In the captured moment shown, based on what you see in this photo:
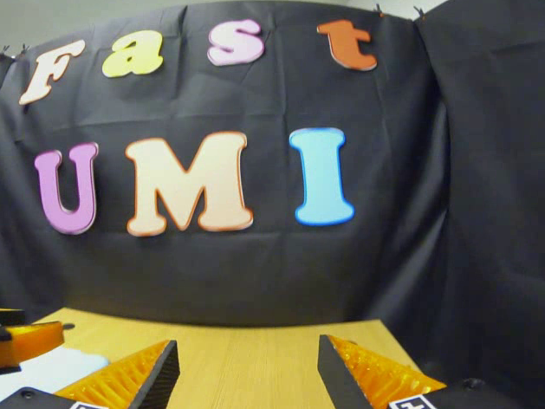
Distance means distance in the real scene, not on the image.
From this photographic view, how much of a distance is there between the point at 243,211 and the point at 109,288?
1.717ft

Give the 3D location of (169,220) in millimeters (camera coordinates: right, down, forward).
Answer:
(-301, 51, 769)

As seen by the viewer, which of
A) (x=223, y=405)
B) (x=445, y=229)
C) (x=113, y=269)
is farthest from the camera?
(x=445, y=229)

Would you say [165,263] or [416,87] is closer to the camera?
[165,263]

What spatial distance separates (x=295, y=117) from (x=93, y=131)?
676 mm

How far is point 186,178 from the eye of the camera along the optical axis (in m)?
0.783

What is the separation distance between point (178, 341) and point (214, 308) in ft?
0.534

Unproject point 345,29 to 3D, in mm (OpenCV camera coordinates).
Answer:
(315, -817, 895)

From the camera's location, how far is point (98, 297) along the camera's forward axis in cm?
73.6

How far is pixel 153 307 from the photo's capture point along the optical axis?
2.464 feet

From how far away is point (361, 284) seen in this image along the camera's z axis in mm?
795

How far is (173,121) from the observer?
2.615ft

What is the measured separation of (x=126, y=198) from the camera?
29.74 inches

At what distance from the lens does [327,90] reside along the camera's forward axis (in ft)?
2.816

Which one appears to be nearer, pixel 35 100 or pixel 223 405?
pixel 223 405

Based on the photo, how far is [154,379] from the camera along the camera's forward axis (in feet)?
0.305

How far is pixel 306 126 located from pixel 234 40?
0.483 meters

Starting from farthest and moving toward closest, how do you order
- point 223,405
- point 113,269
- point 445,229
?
1. point 445,229
2. point 113,269
3. point 223,405

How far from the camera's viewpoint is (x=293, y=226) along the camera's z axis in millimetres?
792

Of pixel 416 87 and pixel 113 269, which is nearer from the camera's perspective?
pixel 113 269

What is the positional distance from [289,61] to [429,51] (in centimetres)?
66.7

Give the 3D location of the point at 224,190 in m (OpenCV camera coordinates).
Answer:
(-0.137, -0.048, 0.793)

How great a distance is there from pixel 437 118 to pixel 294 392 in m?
1.101
